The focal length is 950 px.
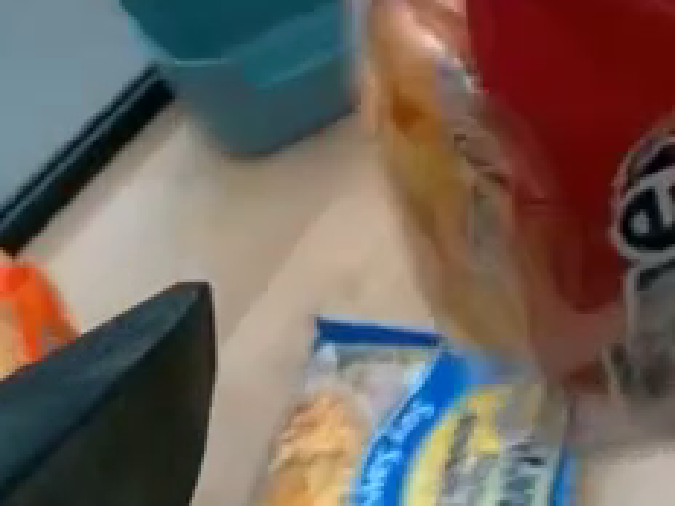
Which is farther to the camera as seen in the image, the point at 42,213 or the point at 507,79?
the point at 42,213

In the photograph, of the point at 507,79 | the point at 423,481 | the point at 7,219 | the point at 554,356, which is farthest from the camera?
the point at 7,219

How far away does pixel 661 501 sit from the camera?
1.120 ft

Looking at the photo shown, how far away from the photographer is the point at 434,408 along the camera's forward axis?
14.27 inches

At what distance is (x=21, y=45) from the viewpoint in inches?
105.85

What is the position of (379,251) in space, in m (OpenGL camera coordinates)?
(0.022, 0.001, -0.472)

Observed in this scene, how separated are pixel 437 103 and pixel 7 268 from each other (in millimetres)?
306

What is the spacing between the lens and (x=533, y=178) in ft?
0.295

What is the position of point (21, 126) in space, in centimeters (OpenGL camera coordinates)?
(-76.8, 31.4, -235.7)

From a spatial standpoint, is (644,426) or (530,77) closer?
(530,77)

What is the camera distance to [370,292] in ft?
1.488

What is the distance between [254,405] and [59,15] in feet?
8.534

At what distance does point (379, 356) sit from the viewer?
1.264 feet

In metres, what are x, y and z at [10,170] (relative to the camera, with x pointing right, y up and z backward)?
(-0.746, 0.195, -2.221)

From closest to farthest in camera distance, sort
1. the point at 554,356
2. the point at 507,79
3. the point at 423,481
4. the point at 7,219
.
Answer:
the point at 507,79
the point at 554,356
the point at 423,481
the point at 7,219

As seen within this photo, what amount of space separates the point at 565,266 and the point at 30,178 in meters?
0.505

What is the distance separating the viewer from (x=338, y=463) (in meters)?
0.351

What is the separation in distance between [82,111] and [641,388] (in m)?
2.345

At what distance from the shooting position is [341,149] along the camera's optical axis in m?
0.540

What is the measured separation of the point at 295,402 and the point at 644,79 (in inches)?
12.05

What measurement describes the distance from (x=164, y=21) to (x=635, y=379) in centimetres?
53.2

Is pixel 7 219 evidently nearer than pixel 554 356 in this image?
No

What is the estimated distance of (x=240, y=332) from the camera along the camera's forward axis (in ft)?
1.498
